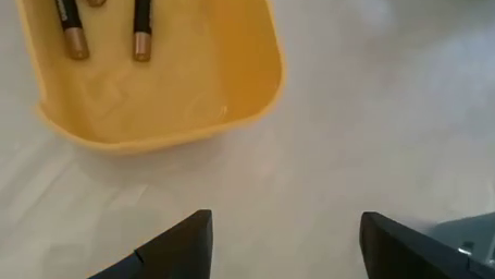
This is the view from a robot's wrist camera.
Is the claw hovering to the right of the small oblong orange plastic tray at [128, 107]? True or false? True
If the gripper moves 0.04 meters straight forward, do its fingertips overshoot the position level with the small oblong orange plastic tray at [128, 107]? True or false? False
